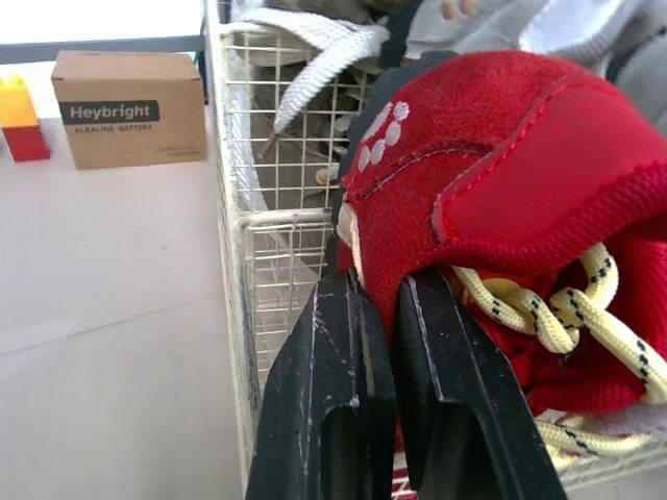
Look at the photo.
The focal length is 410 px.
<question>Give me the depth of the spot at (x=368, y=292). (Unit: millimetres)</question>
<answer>76mm</answer>
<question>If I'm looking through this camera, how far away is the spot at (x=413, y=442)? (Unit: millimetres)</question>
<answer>63mm</answer>
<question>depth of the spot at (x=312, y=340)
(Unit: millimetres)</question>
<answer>65mm</answer>
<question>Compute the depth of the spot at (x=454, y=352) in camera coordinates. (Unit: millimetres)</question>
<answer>62mm</answer>
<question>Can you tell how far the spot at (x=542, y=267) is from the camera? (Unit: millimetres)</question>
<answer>67mm</answer>
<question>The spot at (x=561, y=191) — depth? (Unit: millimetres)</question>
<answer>67mm</answer>
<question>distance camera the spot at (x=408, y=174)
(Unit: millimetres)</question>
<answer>83mm</answer>
